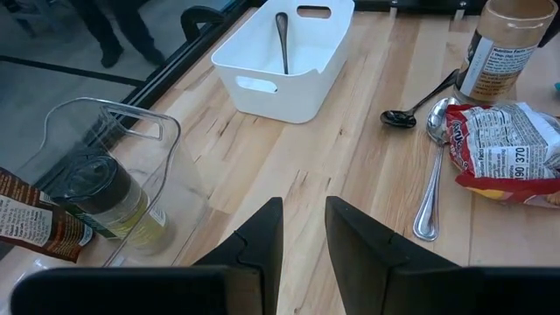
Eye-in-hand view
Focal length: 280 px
What's nearer the fingertips, the dark-lidded jar at pixel [96, 189] or the silver spoon at pixel [428, 215]?
The dark-lidded jar — that one's closer.
Tell me how far the end effector's fingertips are from the black spoon at pixel [402, 119].
Around 27.0 centimeters, I'd say.
